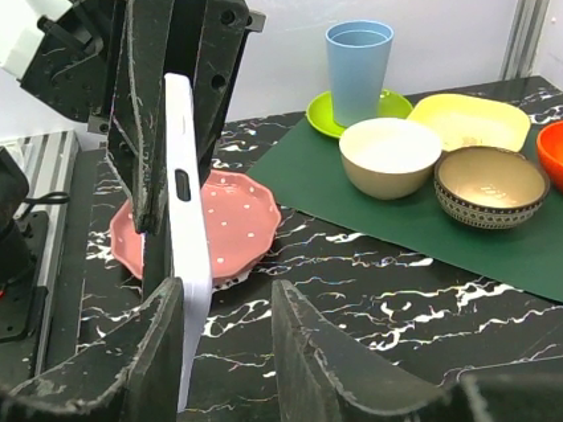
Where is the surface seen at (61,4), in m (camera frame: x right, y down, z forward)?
(-0.155, -0.146, 0.355)

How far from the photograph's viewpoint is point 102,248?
59.3 centimetres

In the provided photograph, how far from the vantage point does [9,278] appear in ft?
1.751

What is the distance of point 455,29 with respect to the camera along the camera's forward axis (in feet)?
2.741

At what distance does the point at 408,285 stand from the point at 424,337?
0.213ft

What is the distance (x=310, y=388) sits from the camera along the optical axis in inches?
2.98

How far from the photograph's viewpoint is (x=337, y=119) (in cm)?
76.3

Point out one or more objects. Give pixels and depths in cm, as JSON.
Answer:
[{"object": "bowls", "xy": [489, 187], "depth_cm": 60.2}]

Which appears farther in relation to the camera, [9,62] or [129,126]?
[9,62]

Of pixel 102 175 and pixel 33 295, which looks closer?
pixel 33 295

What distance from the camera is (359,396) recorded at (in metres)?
0.069

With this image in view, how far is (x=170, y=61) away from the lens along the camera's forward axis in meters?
0.268

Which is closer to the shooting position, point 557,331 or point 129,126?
point 129,126

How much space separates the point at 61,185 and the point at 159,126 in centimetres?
50.5

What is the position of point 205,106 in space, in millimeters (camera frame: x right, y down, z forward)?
(-38, -53, 262)

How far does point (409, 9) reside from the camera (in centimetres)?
79.9

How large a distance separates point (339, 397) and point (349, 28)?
2.349 feet

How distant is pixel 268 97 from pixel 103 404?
796 millimetres
